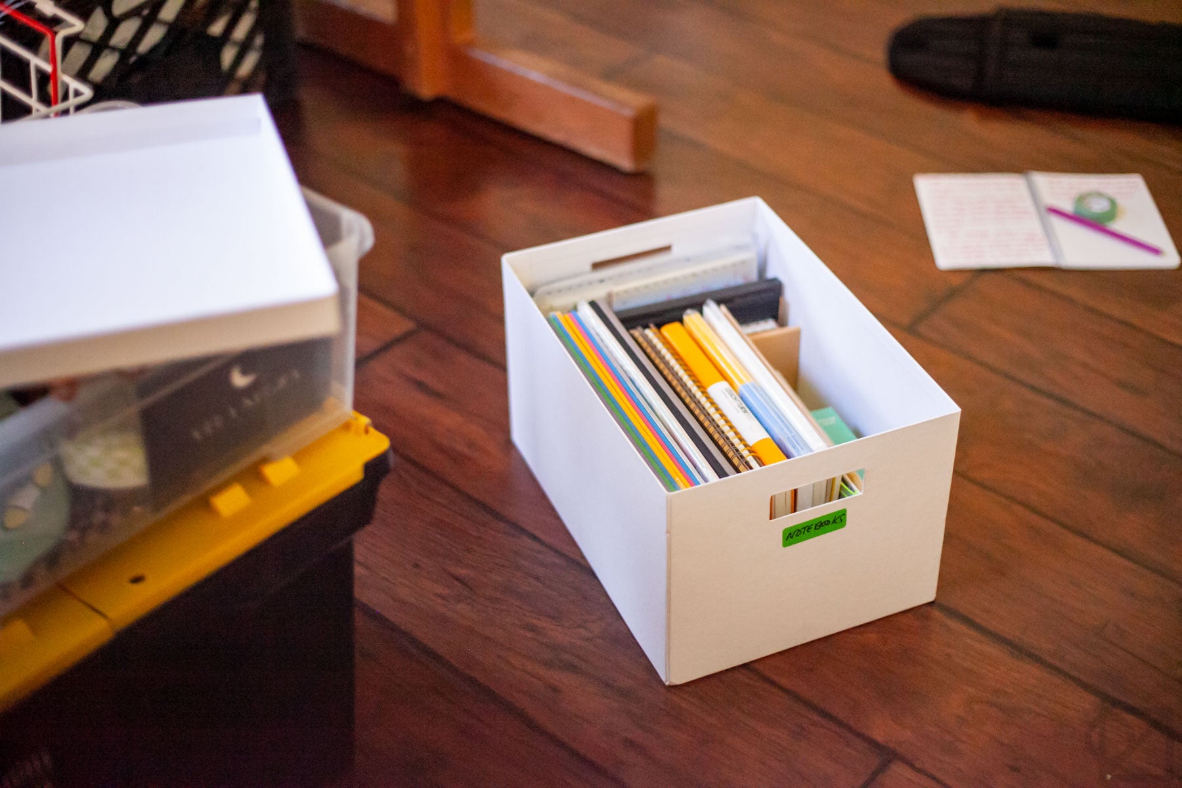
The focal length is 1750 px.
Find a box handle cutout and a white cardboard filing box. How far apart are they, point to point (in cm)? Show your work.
Box handle cutout: at (815, 494), depth ~ 141.6 cm
White cardboard filing box: at (725, 523), depth ~ 136.4 cm
Gap in the image plane ~ 8.0 cm
Depth gap = 141.6 - 136.4 = 5.2 cm
Total distance = sqrt(gap in the image plane**2 + depth gap**2) = sqrt(8.0**2 + 5.2**2) = 9.5 cm
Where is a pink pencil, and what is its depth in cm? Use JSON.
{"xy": [1104, 229], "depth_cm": 186.4}
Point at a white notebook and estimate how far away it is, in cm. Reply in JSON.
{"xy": [1040, 229], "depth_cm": 187.3}
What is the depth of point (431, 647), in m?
1.472
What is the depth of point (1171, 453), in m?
1.616
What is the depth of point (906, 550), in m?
1.449
